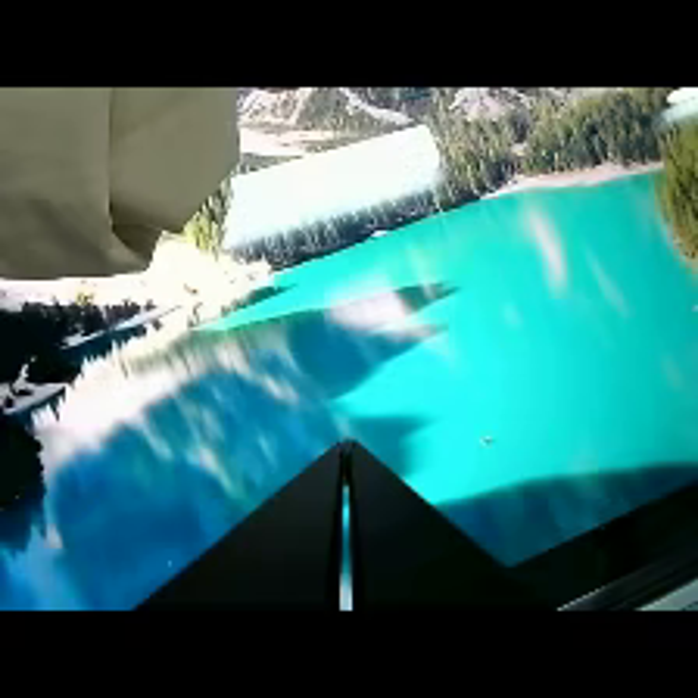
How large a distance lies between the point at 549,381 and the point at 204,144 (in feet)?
1.041

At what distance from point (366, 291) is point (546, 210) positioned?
0.173 meters

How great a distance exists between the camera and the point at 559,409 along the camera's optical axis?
585 millimetres

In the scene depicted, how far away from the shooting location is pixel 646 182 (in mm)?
645

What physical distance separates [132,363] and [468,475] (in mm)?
262

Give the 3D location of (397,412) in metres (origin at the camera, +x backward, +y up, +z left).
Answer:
(-0.565, -0.040, -0.054)

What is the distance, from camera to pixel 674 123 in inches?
26.14

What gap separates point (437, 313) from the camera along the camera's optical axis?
58.5 cm

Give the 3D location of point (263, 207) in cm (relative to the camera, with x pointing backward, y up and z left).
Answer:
(-57.7, 11.8, 4.8)

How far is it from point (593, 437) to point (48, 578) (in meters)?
0.415

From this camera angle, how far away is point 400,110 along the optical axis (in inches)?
24.22

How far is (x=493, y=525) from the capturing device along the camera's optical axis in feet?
1.828

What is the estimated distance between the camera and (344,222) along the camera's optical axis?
58.8cm

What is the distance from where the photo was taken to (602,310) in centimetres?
61.0

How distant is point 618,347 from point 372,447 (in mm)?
221

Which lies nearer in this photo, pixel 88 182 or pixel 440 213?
pixel 88 182

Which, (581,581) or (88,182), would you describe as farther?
(581,581)

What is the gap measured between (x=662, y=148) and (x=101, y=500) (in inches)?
21.68

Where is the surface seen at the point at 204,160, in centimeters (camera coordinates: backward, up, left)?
(-48.1, 12.9, 7.8)

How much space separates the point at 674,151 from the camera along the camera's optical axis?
2.159 ft

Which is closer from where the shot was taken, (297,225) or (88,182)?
(88,182)
